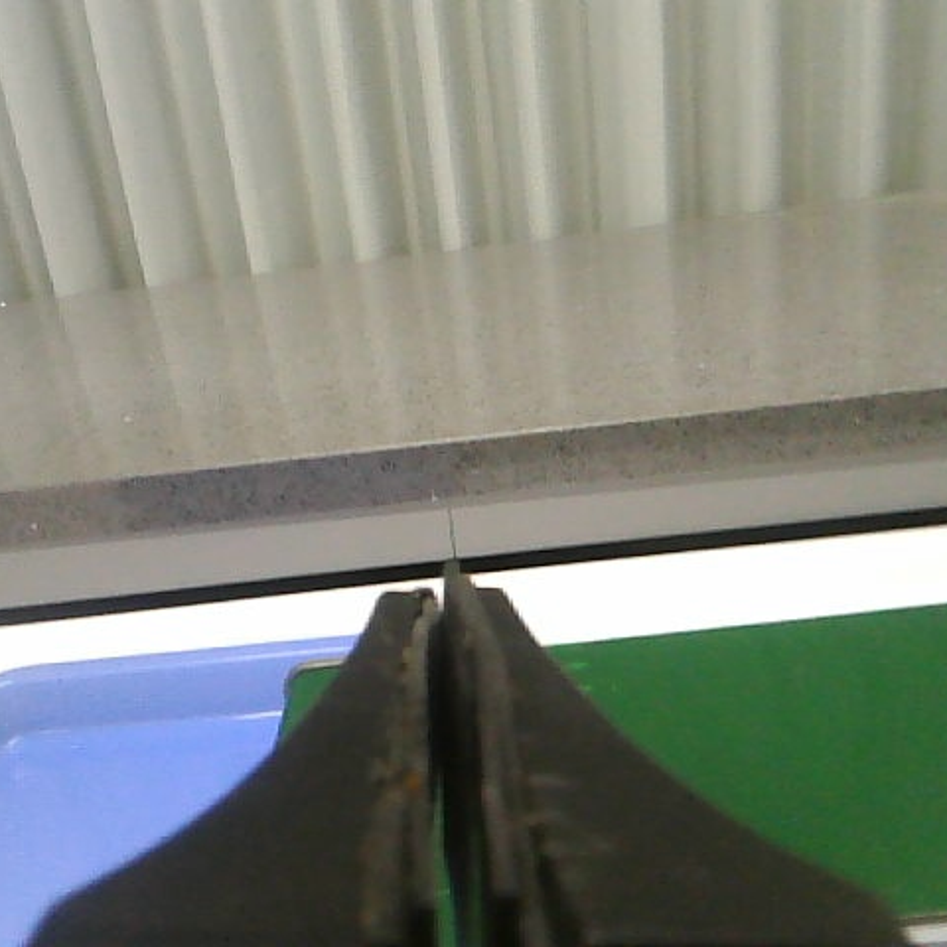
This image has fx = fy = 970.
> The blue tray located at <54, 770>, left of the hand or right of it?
left
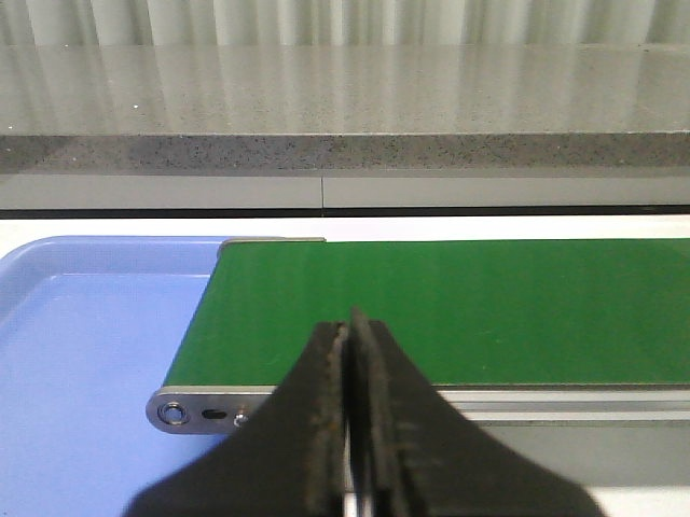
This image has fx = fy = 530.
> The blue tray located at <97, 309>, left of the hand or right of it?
left
